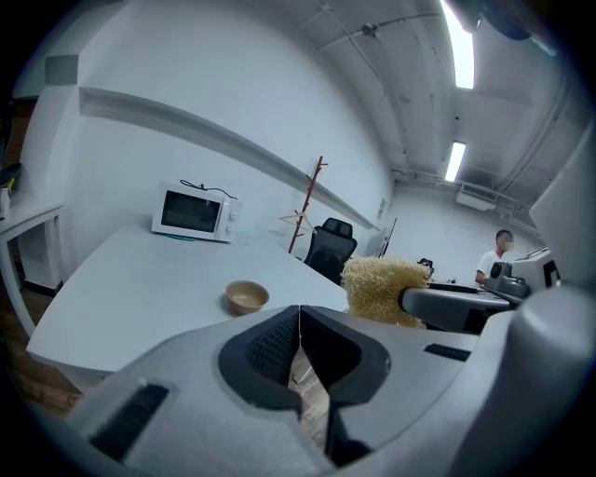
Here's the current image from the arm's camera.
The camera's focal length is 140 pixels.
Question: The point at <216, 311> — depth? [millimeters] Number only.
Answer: 293

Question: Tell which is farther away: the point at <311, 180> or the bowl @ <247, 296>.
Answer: point at <311, 180>

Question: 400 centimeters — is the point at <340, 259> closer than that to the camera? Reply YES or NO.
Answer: YES.

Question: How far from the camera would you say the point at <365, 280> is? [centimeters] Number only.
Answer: 12.5

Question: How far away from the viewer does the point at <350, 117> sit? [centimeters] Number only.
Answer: 154.8

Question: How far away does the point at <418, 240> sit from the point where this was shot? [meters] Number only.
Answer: 3.053

